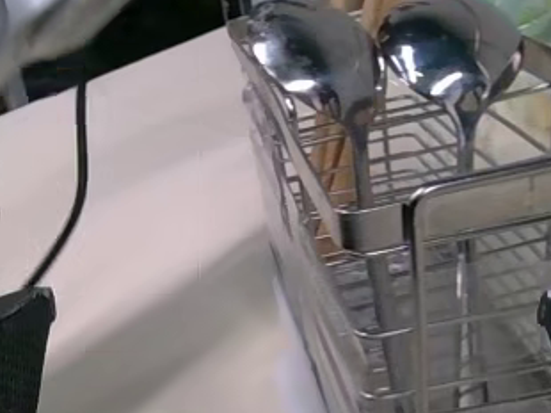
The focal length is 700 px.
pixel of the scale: not found
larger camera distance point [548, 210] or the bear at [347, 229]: no bear visible
